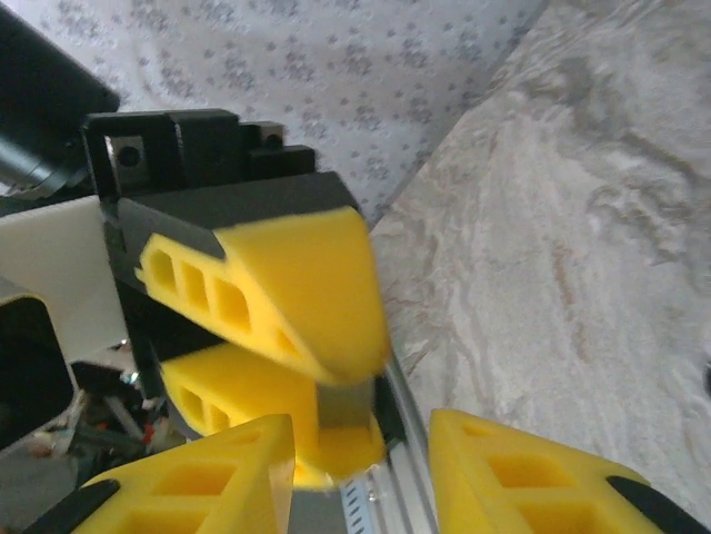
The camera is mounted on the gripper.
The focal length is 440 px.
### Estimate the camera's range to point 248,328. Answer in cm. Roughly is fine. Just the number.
9

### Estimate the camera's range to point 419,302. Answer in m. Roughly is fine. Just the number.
0.54

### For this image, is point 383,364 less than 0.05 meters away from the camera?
No

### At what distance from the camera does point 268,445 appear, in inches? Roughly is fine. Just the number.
3

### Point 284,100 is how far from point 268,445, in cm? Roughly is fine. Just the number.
65

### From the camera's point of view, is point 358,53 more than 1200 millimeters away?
No

